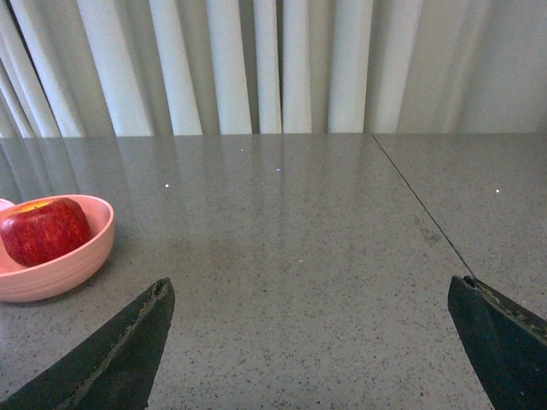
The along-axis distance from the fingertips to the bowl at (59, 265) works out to 14.3cm.
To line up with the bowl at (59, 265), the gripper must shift left.
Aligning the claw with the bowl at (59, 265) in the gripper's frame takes 18.6cm to the left and 11.1cm down.
